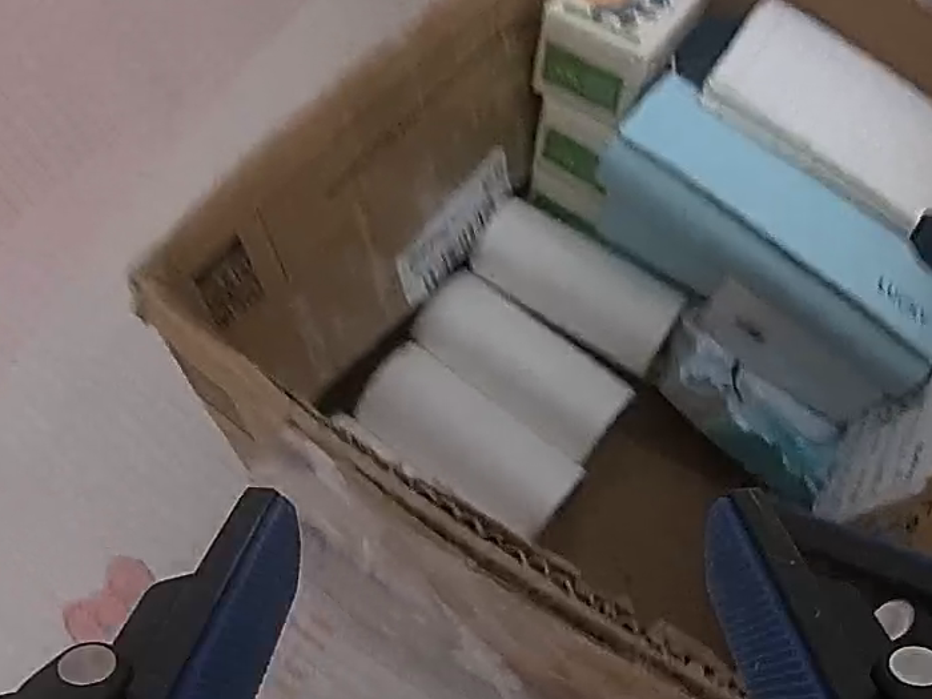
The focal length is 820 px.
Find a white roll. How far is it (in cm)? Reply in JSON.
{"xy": [594, 294], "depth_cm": 37.1}
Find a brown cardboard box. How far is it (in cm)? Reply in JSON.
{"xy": [276, 294], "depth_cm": 27.5}
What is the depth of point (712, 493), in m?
0.380
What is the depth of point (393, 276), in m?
0.339
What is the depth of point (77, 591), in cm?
33.9
